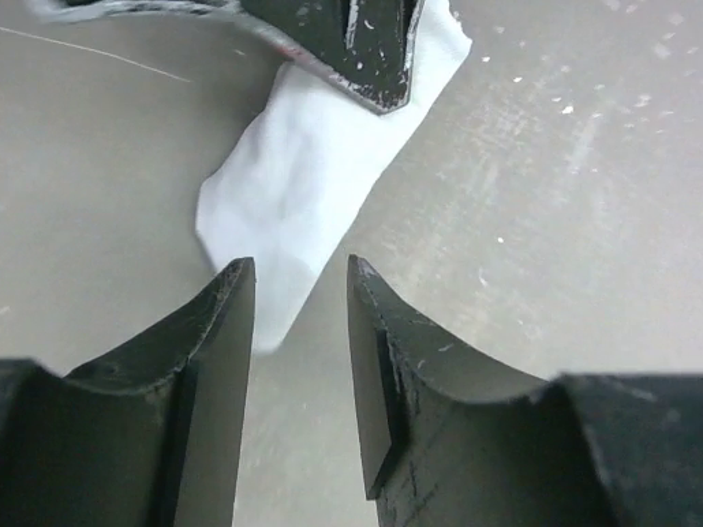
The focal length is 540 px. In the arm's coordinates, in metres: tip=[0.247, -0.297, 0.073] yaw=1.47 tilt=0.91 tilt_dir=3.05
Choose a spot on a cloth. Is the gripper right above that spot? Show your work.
Cloth: at (283, 201)
Going straight down, the gripper lands at: (301, 262)
Error right in the picture ≈ -0.006 m
Error up in the picture ≈ 0.020 m
Picture right, in the arm's axes = (cos(yaw), sin(yaw)) = (cos(1.47), sin(1.47)) = (0.101, 0.995)
Picture up, in the arm's axes = (-sin(yaw), cos(yaw)) = (-0.995, 0.101)
Move = error right × picture right + error up × picture up = -0.006 × (0.101, 0.995) + 0.020 × (-0.995, 0.101) = (-0.021, -0.004) m
New position = tip + move = (0.247, -0.297) + (-0.021, -0.004) = (0.226, -0.301) m
Length of the move = √((-0.021)² + (-0.004)²) = 0.021 m
Lined up (within 0.02 m)? 0.021 ≥ 0.02, so no
